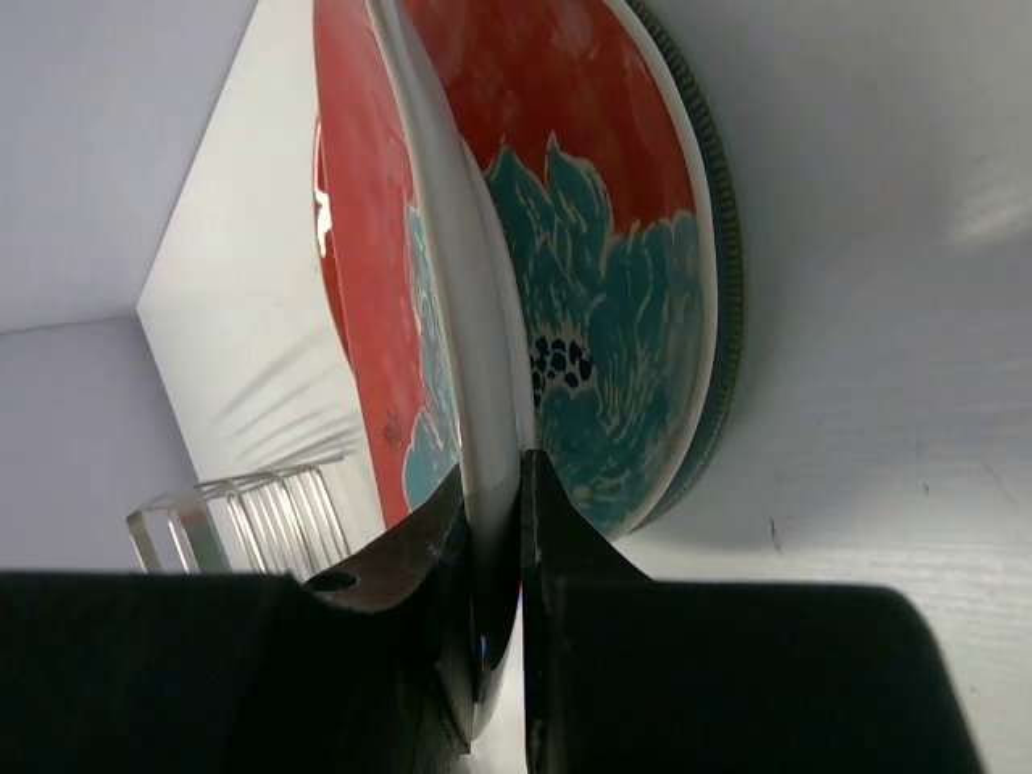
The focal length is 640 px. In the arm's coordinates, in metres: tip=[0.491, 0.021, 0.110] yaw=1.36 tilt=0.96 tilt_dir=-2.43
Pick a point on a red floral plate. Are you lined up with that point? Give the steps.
Red floral plate: at (481, 307)
Going straight down, the gripper lands at: (658, 404)
Error right in the picture ≈ 0.006 m (as if seen from straight overhead; perspective puts the point's pixel left of the landing spot)
Error up in the picture ≈ 0.040 m
Picture right, in the arm's axes = (cos(yaw), sin(yaw)) = (cos(1.36), sin(1.36)) = (0.209, 0.978)
Picture up, in the arm's axes = (-sin(yaw), cos(yaw)) = (-0.978, 0.209)
Move = error right × picture right + error up × picture up = 0.006 × (0.209, 0.978) + 0.040 × (-0.978, 0.209) = (-0.038, 0.014) m
Goal = tip + move = (0.491, 0.021) + (-0.038, 0.014) = (0.453, 0.035) m
Length of the move = √((-0.038)² + 0.014²) = 0.040 m
Lined up (within 0.02 m)? 0.040 ≥ 0.02, so no
